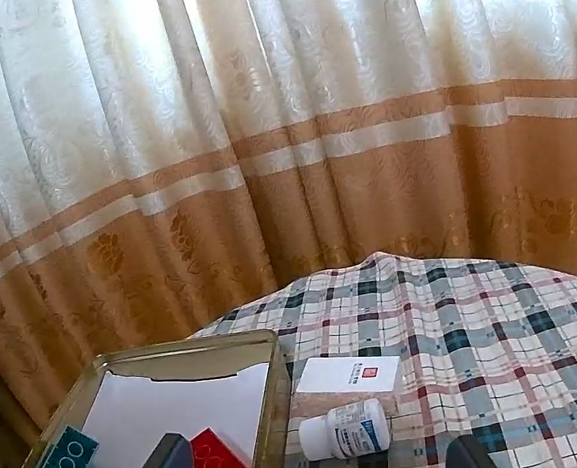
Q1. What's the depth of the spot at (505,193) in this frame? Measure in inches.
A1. 22.7 in.

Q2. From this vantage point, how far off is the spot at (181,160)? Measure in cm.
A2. 68.9 cm.

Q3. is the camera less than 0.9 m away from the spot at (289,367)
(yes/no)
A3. Yes.

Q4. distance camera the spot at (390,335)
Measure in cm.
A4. 35.6 cm.

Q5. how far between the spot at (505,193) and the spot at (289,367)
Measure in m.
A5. 0.443 m.

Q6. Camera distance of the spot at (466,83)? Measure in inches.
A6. 21.2 in.

